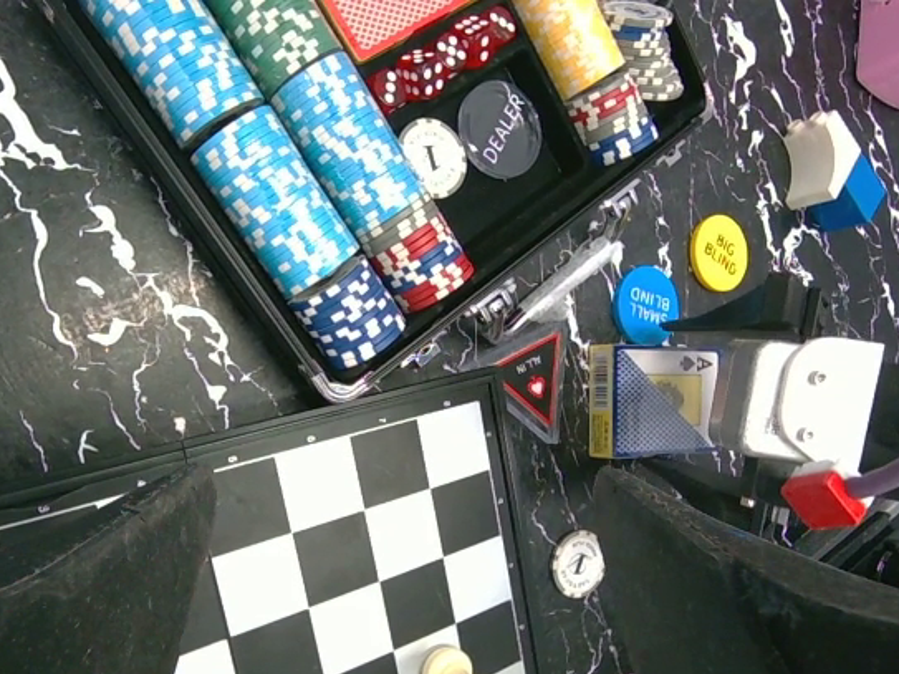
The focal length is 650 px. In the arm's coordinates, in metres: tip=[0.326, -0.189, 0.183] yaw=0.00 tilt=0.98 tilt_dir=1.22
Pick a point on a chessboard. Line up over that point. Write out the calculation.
Chessboard: pixel (363, 542)
Going straight down, the gripper lands at: (252, 450)
Offset right in the image ≈ 0.052 m
Offset up in the image ≈ -0.044 m
Image right, in the arm's axes = (cos(yaw), sin(yaw)) = (cos(0.00), sin(0.00)) = (1.000, 0.000)
Image up, in the arm's axes = (-sin(yaw), cos(yaw)) = (0.000, 1.000)
Move = offset right × image right + offset up × image up = 0.052 × (1.000, 0.000) + (-0.044) × (0.000, 1.000) = (0.052, -0.044) m
New position = tip + move = (0.326, -0.189) + (0.052, -0.044) = (0.378, -0.233) m
Distance to move = √(0.052² + (-0.044)²) = 0.068 m
Lined up already (within 0.02 m)? 0.068 ≥ 0.02, so no
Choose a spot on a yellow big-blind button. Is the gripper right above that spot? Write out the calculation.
Yellow big-blind button: pixel (719, 244)
Going straight down, the gripper lands at: (252, 450)
Offset right in the image ≈ 0.307 m
Offset up in the image ≈ 0.131 m
Image right, in the arm's axes = (cos(yaw), sin(yaw)) = (cos(0.00), sin(0.00)) = (1.000, 0.000)
Image up, in the arm's axes = (-sin(yaw), cos(yaw)) = (0.000, 1.000)
Move = offset right × image right + offset up × image up = 0.307 × (1.000, 0.000) + 0.131 × (0.000, 1.000) = (0.307, 0.131) m
New position = tip + move = (0.326, -0.189) + (0.307, 0.131) = (0.633, -0.058) m
Distance to move = √(0.307² + 0.131²) = 0.334 m
Lined up (within 0.02 m)? 0.334 ≥ 0.02, so no
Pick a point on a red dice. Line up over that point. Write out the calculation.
Red dice: pixel (388, 90)
Going straight down, the gripper lands at: (252, 450)
Offset right in the image ≈ 0.056 m
Offset up in the image ≈ 0.164 m
Image right, in the arm's axes = (cos(yaw), sin(yaw)) = (cos(0.00), sin(0.00)) = (1.000, 0.000)
Image up, in the arm's axes = (-sin(yaw), cos(yaw)) = (0.000, 1.000)
Move = offset right × image right + offset up × image up = 0.056 × (1.000, 0.000) + 0.164 × (0.000, 1.000) = (0.056, 0.164) m
New position = tip + move = (0.326, -0.189) + (0.056, 0.164) = (0.382, -0.025) m
Distance to move = √(0.056² + 0.164²) = 0.173 m
Lined up already (within 0.02 m)? 0.173 ≥ 0.02, so no
